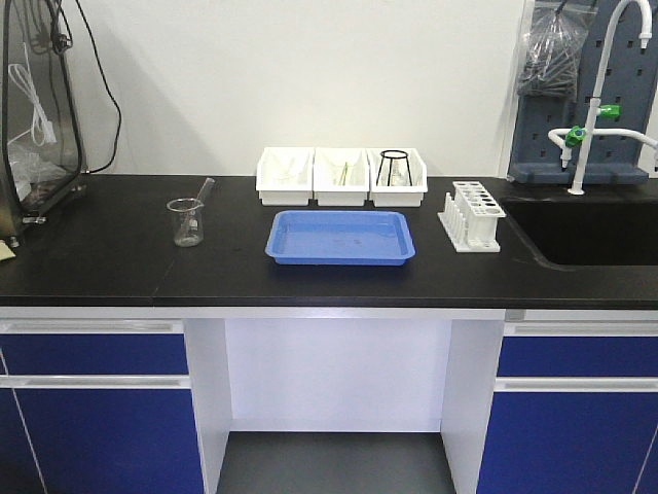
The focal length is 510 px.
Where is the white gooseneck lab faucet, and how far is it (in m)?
(568, 139), 1.274 m
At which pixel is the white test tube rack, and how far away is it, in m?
(469, 218), 1.172 m
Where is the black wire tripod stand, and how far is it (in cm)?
(392, 154), 156.2 cm
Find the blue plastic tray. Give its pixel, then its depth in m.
(296, 238), 1.239 m
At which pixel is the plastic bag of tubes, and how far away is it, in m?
(555, 36), 1.450 m
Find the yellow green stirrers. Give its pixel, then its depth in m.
(343, 177), 1.564 m
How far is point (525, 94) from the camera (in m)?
1.501
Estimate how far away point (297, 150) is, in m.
1.590
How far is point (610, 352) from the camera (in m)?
1.072
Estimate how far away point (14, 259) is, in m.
1.118
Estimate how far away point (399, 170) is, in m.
1.534
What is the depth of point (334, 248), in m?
1.195
